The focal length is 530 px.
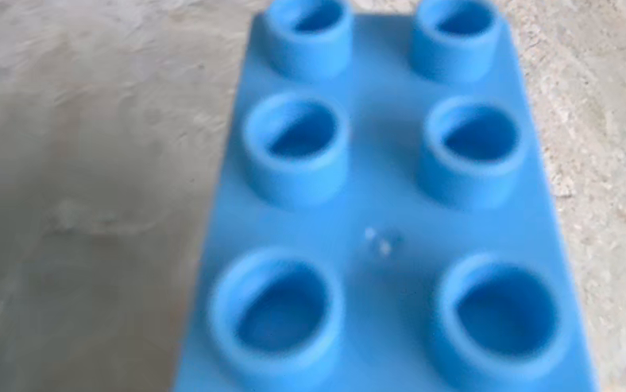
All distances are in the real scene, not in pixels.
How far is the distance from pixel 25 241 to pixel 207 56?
70mm

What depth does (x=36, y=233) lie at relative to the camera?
0.14 m

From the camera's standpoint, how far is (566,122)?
19.3 cm

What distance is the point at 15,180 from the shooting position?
0.483 ft

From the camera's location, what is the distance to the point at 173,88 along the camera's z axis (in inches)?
6.41

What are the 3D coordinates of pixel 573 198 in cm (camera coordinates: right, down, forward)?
(9.3, 0.1, 18.2)

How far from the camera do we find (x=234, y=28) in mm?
172

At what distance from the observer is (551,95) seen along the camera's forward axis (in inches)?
7.70

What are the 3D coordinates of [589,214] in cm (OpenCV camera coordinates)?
(9.9, 0.6, 18.2)

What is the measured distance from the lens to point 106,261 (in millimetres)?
145

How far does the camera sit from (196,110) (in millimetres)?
162

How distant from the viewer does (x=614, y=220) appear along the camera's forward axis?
183mm

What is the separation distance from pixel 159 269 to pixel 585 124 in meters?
0.16

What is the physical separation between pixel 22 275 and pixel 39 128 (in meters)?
0.04

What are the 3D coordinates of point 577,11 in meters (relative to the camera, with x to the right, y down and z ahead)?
(0.112, -0.072, 0.213)

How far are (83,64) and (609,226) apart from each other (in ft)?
0.59
